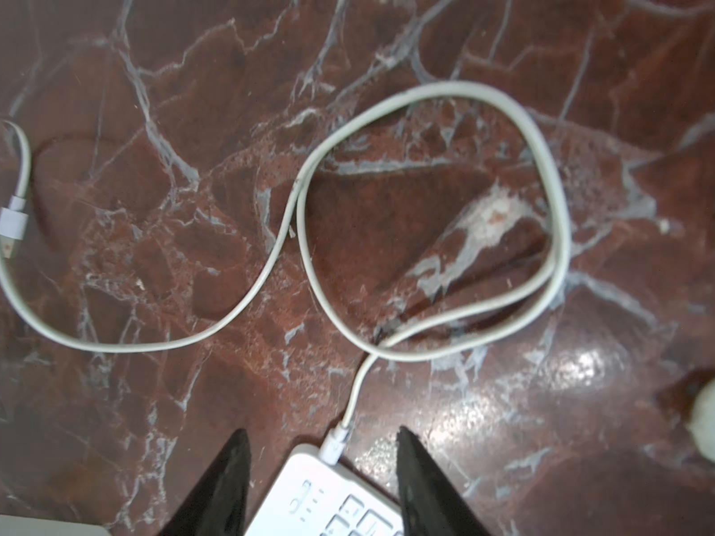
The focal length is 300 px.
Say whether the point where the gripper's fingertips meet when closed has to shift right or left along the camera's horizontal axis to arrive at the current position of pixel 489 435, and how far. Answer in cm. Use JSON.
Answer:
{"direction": "right", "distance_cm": 7.1}

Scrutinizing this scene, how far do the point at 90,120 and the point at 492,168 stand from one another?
20.7 cm

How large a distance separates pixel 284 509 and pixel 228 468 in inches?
5.25

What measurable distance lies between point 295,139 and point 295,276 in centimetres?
6.0

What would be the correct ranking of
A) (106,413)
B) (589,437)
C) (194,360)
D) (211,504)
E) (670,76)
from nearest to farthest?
(211,504) → (670,76) → (589,437) → (194,360) → (106,413)

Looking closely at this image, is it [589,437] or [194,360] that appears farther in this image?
[194,360]

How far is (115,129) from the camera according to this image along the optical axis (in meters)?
0.150

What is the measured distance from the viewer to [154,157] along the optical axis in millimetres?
149

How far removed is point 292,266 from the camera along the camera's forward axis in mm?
148

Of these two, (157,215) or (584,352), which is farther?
(157,215)

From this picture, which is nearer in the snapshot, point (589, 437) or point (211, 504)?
point (211, 504)

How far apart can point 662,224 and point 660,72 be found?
4.8 cm

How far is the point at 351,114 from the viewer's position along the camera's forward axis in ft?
0.429

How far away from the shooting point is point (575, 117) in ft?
0.393

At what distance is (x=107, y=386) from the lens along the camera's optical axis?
0.608ft

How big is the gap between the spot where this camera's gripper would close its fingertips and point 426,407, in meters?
0.070

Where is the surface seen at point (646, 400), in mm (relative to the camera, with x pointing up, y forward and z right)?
(-49, 134, 112)

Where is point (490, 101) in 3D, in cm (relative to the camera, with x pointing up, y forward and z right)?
(5.9, 12.2, 5.0)

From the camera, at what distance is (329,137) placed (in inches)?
5.22

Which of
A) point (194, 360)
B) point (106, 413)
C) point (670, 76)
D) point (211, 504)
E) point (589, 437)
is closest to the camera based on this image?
point (211, 504)

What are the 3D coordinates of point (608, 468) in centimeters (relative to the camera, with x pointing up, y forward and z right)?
(-7.9, 14.0, 10.4)

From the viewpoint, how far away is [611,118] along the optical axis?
4.66 inches

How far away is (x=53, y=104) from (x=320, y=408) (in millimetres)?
221

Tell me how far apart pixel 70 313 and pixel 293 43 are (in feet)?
0.688

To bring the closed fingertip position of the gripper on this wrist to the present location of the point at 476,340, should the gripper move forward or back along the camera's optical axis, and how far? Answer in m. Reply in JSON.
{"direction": "forward", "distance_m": 0.045}

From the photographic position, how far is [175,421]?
0.591 ft

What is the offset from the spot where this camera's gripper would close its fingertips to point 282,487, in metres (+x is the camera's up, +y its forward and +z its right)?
(-0.068, 0.076, -0.033)
